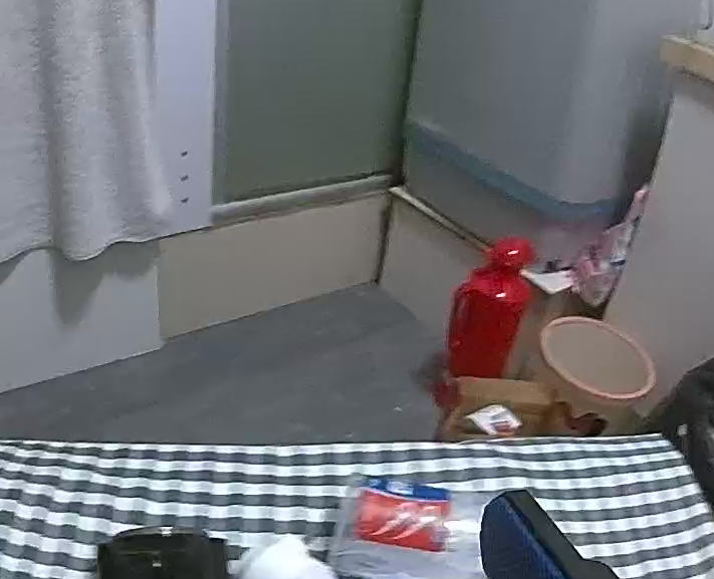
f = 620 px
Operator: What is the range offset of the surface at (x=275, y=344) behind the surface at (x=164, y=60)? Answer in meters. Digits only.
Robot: 0.36
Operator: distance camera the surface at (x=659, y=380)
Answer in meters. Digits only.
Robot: 1.11
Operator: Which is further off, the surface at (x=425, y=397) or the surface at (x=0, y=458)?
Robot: surface at (x=425, y=397)
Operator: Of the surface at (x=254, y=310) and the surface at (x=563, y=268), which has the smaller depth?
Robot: surface at (x=563, y=268)
